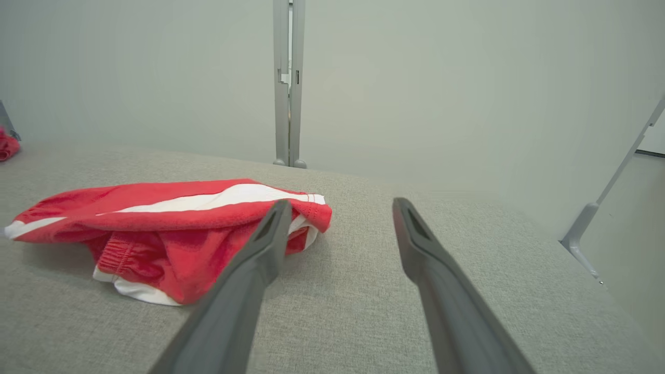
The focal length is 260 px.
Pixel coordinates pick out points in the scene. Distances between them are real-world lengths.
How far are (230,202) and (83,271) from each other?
15.9 cm

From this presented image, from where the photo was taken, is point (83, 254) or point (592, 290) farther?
point (592, 290)

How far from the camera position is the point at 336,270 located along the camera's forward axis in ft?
0.85

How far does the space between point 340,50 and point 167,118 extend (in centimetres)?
56.4

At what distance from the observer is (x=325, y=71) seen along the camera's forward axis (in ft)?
2.26

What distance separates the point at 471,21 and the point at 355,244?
25.16 inches

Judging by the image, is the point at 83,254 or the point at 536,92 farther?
the point at 536,92

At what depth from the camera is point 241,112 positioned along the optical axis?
2.470ft

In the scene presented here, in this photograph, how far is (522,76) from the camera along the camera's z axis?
25.25 inches

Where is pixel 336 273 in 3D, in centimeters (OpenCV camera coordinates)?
(0.6, 8.8, 25.8)

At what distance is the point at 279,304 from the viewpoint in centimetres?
22.2

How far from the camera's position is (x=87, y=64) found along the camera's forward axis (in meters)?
0.72

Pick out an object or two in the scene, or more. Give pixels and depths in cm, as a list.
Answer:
- garment [172,217]: 19.5 cm

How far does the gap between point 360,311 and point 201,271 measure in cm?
13.6

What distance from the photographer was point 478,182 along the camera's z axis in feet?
2.60

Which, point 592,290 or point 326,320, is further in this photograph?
point 592,290

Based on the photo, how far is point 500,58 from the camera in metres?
0.63

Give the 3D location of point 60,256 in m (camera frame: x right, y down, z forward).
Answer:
(-0.265, 0.068, 0.237)
